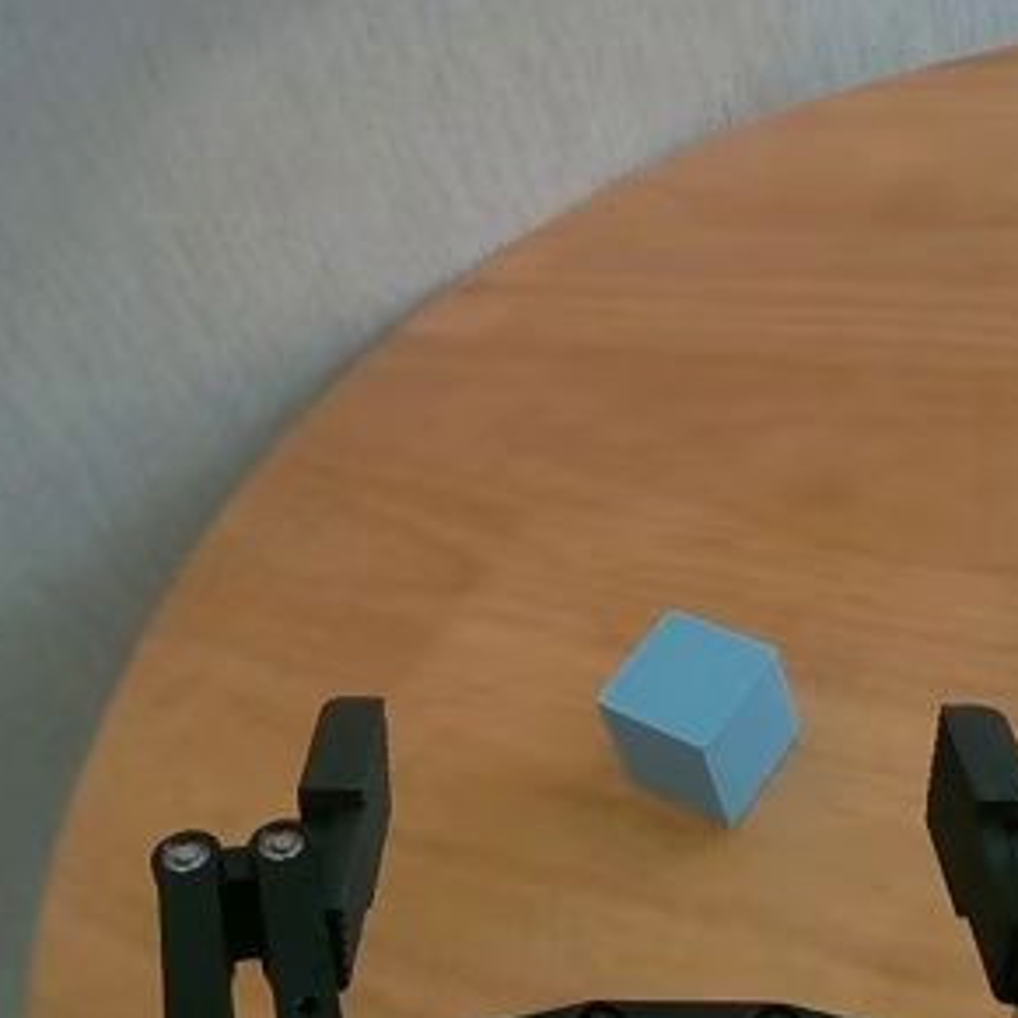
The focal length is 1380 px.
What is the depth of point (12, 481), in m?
0.48
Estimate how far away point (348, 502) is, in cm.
44.5
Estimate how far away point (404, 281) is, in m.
0.53
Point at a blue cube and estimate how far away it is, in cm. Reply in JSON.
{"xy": [697, 711], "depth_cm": 29.7}
